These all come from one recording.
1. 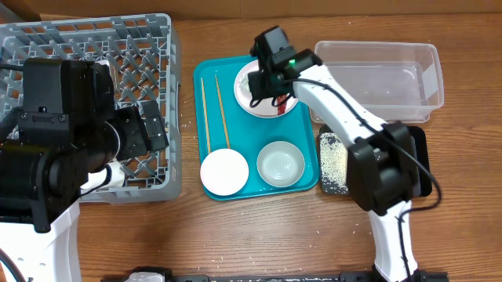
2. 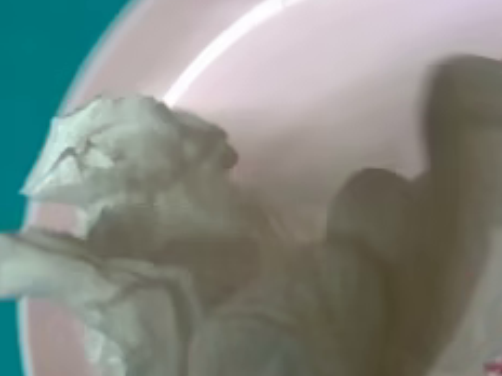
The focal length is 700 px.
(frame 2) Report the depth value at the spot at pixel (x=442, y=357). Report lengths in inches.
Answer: 4.3
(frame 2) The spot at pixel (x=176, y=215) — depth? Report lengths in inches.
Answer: 4.6
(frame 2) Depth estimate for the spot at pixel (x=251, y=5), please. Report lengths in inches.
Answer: 6.5
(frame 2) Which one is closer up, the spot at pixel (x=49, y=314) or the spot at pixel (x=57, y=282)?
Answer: spot at pixel (x=57, y=282)
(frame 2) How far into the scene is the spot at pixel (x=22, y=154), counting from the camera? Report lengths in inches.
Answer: 7.3
